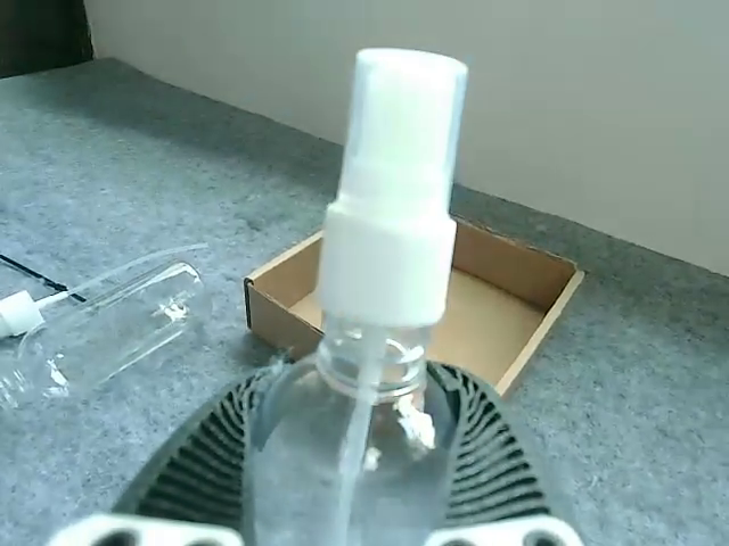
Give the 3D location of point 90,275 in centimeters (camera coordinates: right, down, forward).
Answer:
(-19.1, 0.1, 34.5)

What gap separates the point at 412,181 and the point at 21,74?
2.522 ft

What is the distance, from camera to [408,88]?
7.9 centimetres

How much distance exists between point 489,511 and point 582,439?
0.22 m

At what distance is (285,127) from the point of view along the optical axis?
568mm

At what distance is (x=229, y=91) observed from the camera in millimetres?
599

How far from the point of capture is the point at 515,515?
0.08m

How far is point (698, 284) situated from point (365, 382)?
400 millimetres

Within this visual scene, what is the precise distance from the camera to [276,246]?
0.39m

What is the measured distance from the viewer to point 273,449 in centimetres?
9.8

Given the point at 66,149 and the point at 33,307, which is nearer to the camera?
the point at 33,307

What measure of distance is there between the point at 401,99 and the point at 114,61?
73.5cm

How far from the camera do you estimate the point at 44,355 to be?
288mm

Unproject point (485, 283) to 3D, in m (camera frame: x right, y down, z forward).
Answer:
(0.080, 0.007, 0.377)

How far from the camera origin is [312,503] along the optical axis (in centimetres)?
9.4

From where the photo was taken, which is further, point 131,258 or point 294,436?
point 131,258

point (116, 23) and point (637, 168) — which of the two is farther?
point (116, 23)

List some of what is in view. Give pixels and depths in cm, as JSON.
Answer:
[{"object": "uncapped bottle", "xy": [115, 330], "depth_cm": 30.8}]
